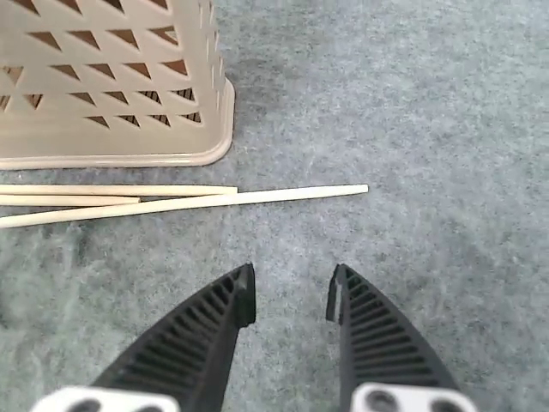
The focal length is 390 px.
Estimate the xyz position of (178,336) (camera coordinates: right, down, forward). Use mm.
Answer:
(-25, 31, 93)

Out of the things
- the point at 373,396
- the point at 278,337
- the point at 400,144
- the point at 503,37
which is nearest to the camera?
the point at 373,396

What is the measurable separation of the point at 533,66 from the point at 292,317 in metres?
0.220

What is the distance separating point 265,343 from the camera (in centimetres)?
17.2

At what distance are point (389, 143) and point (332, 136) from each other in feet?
0.106

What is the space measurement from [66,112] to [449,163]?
0.198 meters

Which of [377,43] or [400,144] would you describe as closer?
[400,144]

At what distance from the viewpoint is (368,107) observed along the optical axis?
23.4 centimetres

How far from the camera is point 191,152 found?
213mm

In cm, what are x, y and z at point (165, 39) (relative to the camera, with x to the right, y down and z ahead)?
(-4.6, -6.6, 15.3)

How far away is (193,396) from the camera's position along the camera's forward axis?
3.09 inches

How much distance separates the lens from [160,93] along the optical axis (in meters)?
0.175

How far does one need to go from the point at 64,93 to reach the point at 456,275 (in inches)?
7.84

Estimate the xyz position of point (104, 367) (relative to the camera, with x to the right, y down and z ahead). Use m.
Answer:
(-0.078, 0.069, 0.168)

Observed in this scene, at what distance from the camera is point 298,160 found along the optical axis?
217mm

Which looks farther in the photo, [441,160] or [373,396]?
[441,160]

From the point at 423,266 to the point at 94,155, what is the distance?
0.183 m

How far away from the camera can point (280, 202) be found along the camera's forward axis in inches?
8.08

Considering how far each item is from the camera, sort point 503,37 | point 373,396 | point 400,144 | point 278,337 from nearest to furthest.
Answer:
point 373,396 → point 278,337 → point 400,144 → point 503,37

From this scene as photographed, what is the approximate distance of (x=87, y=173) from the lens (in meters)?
0.217

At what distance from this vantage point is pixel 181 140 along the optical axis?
0.204 meters
